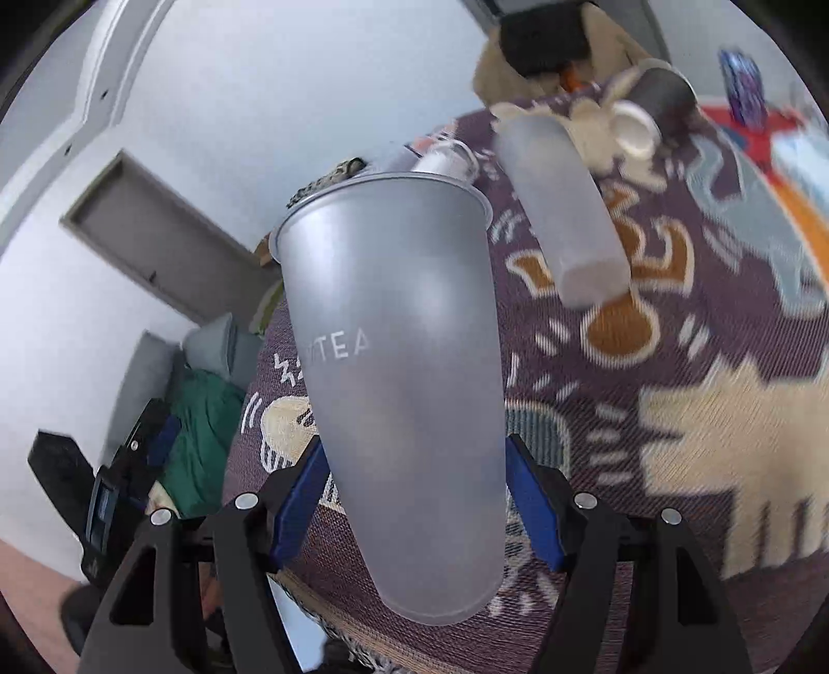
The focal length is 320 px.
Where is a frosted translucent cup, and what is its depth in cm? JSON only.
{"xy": [387, 270], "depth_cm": 8.2}
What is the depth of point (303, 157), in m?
1.72
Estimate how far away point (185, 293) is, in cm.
202.8
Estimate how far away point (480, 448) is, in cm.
9.8
